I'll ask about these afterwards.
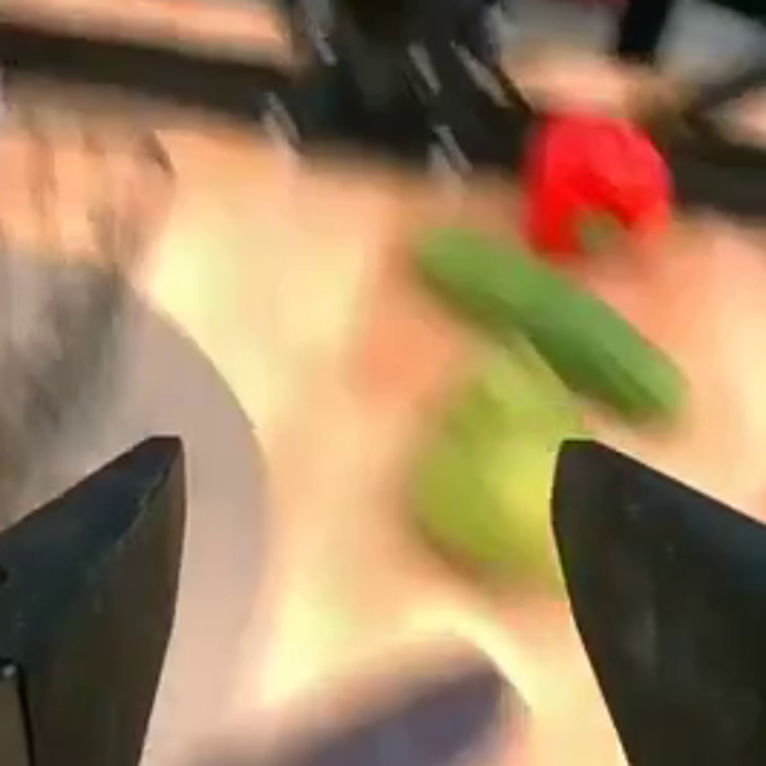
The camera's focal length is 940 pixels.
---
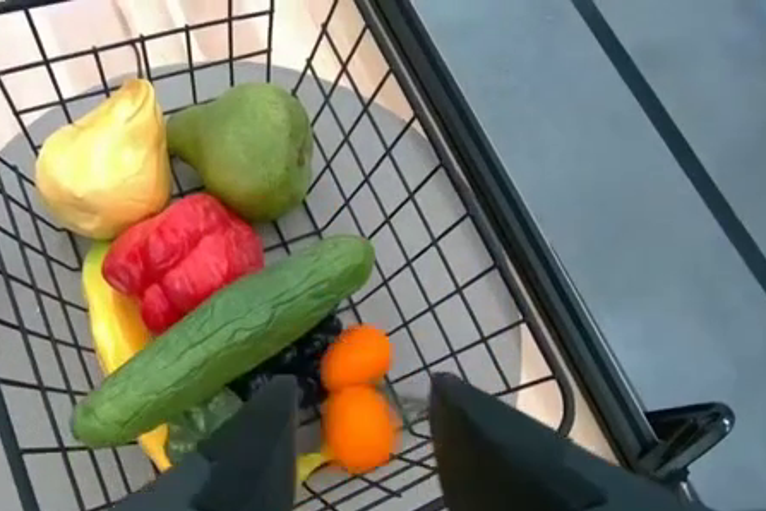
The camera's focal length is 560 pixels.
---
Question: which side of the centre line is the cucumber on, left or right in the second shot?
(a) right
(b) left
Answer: (b) left

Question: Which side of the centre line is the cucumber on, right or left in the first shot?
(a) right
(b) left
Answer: (a) right

